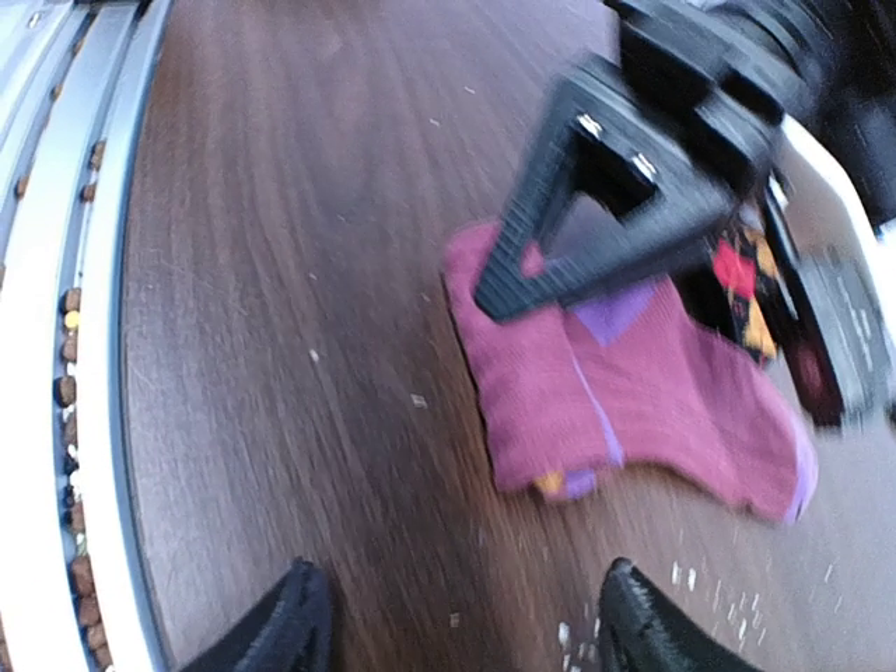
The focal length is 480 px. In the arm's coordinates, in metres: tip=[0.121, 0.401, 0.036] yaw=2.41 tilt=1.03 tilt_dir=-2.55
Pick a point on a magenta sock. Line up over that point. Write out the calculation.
Magenta sock: pixel (608, 384)
Spot straight below the gripper: (423, 590)
Error right in the picture: about 0.065 m
Error up in the picture: about 0.069 m
Picture right, in the arm's axes = (cos(yaw), sin(yaw)) = (cos(2.41), sin(2.41)) = (-0.744, 0.668)
Picture up, in the arm's axes = (-sin(yaw), cos(yaw)) = (-0.668, -0.744)
Move = error right * picture right + error up * picture up = 0.065 * (-0.744, 0.668) + 0.069 * (-0.668, -0.744) = (-0.094, -0.008) m
Target = tip + move = (0.121, 0.401) + (-0.094, -0.008) = (0.027, 0.393) m
Distance to move = sqrt((-0.094)^2 + (-0.008)^2) = 0.094 m
Lined up to begin with (within 0.02 m)? 0.094 >= 0.02, so no
